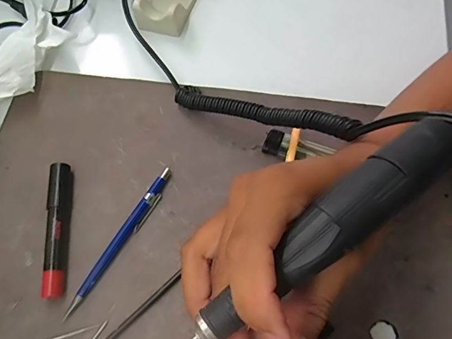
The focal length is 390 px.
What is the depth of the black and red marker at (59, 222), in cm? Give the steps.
Opposite edges: (61, 162), (53, 298)
Physical size parallel to the image plane ~ 11.1 cm
Apparent size = sqrt((61 - 53)**2 + (298 - 162)**2) = 136 px
Depth = focal length * physical size / apparent size = 390 * 11.1 / 136 = 31.8 cm
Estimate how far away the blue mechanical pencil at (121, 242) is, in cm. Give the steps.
Opposite edges: (171, 170), (64, 320)
Physical size parallel to the image plane ~ 14.9 cm
Apparent size = sqrt((171 - 64)**2 + (320 - 170)**2) = 184 px
Depth = focal length * physical size / apparent size = 390 * 14.9 / 184 = 31.6 cm
